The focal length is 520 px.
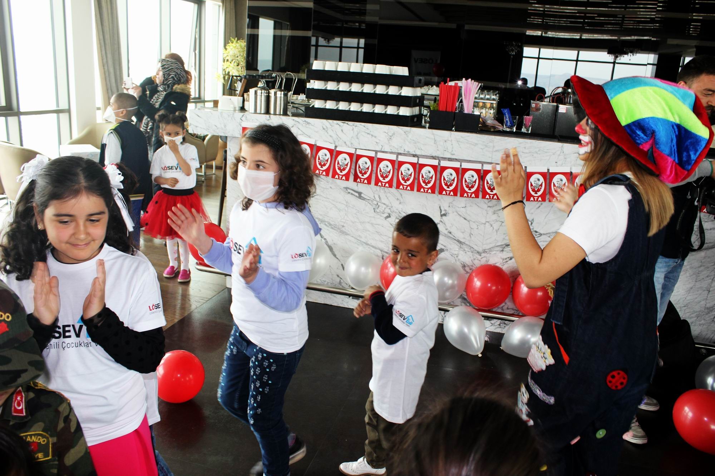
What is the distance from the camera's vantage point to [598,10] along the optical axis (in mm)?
6227

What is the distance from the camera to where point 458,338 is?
3008 millimetres

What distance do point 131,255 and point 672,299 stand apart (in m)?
3.36

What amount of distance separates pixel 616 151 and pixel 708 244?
259 cm

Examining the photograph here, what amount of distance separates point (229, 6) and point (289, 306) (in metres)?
10.9

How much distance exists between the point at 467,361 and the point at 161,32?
9060 mm

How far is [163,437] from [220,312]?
1.36 metres

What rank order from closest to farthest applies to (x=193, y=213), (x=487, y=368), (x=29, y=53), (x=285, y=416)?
(x=193, y=213)
(x=285, y=416)
(x=487, y=368)
(x=29, y=53)

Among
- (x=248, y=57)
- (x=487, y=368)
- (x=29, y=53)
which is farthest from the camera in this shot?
(x=248, y=57)

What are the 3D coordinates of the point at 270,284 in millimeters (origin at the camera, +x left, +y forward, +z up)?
(264, 1588, -141)

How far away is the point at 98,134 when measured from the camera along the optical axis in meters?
7.15

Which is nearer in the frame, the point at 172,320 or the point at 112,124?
the point at 172,320

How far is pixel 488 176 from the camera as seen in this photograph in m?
3.22

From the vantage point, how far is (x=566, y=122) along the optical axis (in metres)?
3.32

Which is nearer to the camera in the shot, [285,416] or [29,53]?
[285,416]

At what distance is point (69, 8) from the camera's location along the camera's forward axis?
7.14 meters

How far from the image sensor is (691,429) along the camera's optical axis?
95.9 inches

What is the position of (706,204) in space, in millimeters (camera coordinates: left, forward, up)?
(-1849, 2773, 176)

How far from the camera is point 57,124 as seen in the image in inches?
295

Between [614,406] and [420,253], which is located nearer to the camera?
[614,406]

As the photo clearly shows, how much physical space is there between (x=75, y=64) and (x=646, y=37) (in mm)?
7442

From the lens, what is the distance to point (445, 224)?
3.51 meters

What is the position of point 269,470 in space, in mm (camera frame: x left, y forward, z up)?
(317, 1890, -841)
